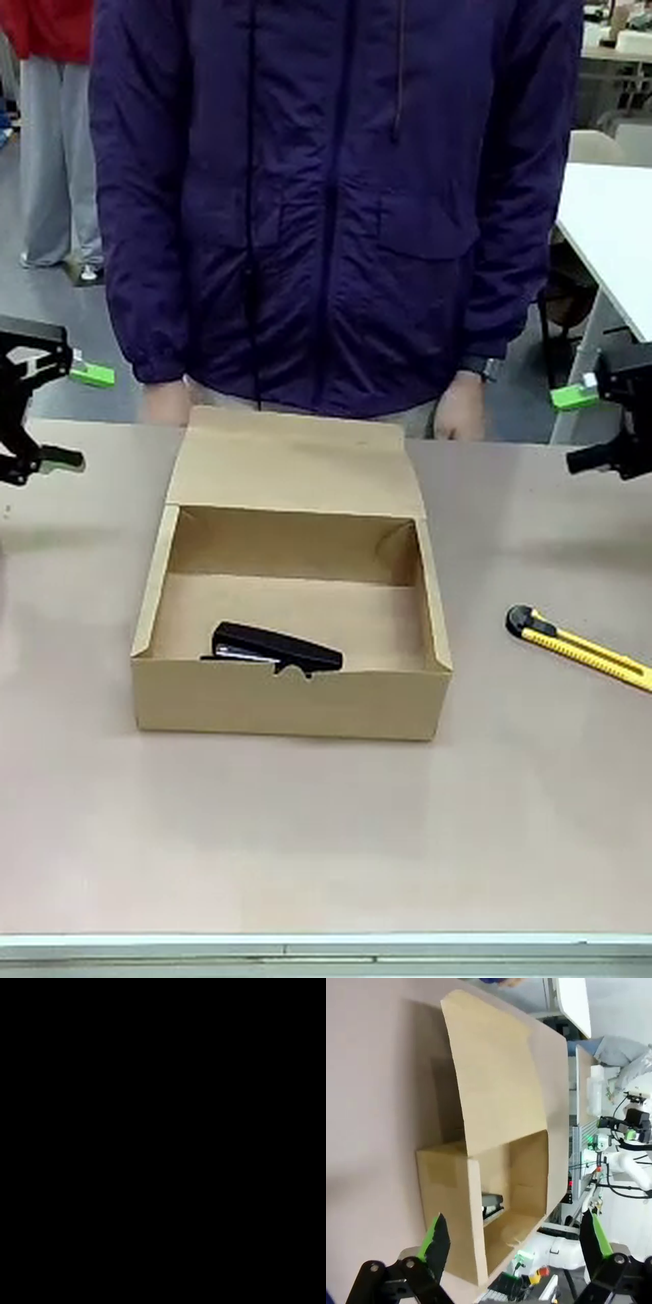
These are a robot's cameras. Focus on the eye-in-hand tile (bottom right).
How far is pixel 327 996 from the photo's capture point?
184mm

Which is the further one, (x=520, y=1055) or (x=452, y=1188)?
(x=520, y=1055)

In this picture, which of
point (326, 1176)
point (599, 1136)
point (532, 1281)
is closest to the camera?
point (326, 1176)

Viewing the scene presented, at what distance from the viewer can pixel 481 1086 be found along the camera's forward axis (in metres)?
0.286

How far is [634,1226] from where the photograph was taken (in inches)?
117.52

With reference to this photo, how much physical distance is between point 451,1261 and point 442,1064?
11.13 inches

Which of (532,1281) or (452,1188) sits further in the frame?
(532,1281)

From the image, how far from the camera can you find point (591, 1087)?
1.819 m

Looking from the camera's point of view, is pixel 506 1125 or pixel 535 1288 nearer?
pixel 506 1125

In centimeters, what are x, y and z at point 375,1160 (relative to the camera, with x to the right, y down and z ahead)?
(-13.0, 2.2, 26.1)

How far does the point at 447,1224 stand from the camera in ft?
0.990

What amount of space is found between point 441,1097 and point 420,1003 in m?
0.138

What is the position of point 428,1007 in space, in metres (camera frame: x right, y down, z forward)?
(-0.086, -0.187, 0.302)

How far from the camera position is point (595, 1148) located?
1927 millimetres

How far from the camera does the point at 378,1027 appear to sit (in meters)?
0.245

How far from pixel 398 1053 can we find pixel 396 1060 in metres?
0.010

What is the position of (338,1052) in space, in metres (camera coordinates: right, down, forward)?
(-0.156, -0.091, 0.209)

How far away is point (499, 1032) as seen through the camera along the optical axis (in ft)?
1.136

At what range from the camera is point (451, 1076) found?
35.6cm

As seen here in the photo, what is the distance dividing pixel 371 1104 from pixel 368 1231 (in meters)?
0.146

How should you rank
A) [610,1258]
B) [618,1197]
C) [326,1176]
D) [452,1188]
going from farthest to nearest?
[618,1197] → [452,1188] → [326,1176] → [610,1258]

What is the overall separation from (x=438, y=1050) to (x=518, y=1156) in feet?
0.870

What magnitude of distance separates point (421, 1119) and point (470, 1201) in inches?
4.99
